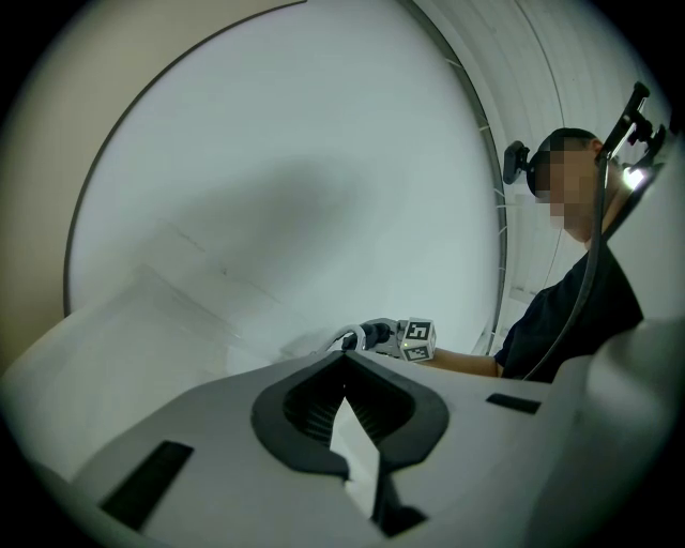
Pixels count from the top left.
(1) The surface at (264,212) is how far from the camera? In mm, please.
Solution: ~350 mm
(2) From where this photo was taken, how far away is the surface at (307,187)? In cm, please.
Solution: ~38.2 cm
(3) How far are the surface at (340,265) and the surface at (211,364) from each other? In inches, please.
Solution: ~18.2 in
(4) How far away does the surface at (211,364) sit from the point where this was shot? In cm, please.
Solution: ~32.5 cm
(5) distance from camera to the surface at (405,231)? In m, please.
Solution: ~0.597 m
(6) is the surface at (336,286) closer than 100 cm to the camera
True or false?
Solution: True
